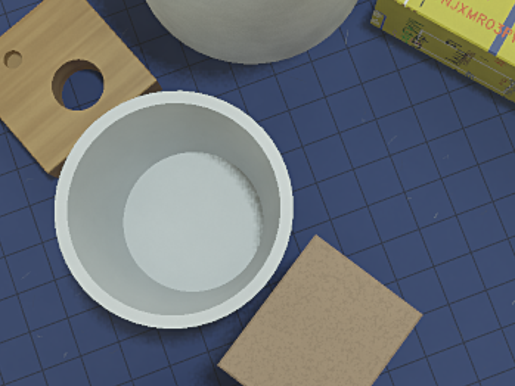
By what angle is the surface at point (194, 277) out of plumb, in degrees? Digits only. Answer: 90
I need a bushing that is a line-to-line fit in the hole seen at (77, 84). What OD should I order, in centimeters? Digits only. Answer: 2.5
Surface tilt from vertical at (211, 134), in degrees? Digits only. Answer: 7
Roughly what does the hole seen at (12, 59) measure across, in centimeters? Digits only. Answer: 0.9
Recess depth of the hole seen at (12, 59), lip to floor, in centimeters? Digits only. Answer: 0.5
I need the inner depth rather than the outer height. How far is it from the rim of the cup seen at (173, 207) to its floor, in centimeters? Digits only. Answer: 6.8
